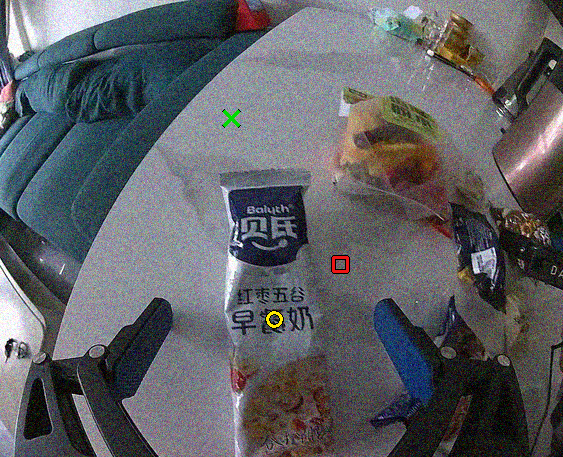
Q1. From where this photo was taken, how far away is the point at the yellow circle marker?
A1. The depth is 0.097 m.

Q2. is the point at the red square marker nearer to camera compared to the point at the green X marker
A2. yes

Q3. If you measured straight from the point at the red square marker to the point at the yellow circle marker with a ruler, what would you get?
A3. Roughly 0.051 m in a straight line.

